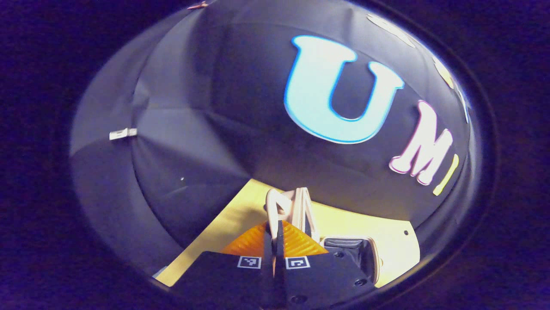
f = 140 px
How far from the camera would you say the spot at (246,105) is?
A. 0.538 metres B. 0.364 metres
B. 0.364 metres

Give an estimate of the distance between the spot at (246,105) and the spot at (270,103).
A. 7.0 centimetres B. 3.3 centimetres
A. 7.0 centimetres

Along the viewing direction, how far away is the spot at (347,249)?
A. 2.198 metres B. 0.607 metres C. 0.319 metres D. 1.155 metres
C. 0.319 metres

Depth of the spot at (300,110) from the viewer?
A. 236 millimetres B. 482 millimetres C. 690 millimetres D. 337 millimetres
D. 337 millimetres

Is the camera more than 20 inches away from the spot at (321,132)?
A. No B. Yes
A. No

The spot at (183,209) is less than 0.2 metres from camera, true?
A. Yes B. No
B. No

